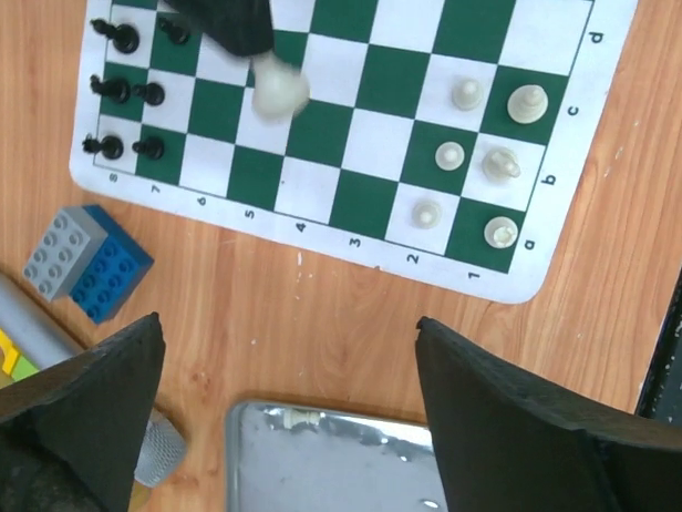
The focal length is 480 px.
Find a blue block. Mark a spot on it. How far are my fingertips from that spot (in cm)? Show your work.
Where the fingertips would meet: at (289, 327), depth: about 14.9 cm
Blue block: at (111, 277), depth: about 34.4 cm
Ahead = object depth - fingertip depth = 34.4 - 14.9 = 19.5 cm
Right of the fingertips: about -13.0 cm
Down from the fingertips: about -1.2 cm
Total distance = sqrt(ahead^2 + right^2 + down^2) = sqrt(19.5^2 + (-13.0)^2 + (-1.2)^2) = 23.5 cm
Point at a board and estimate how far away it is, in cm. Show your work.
Location: (313, 182)
Edge pixels: (71, 151), (588, 151)
Size in the image = 588 - 71 = 517 px
Actual size: about 34.4 cm
Distance = focal length * actual size / size in the image = 480 * 34.4 / 517 = 31.9 cm
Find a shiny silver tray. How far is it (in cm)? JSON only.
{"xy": [332, 471], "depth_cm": 33.6}
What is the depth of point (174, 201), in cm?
34.0
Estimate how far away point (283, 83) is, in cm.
17.1
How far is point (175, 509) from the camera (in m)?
0.39
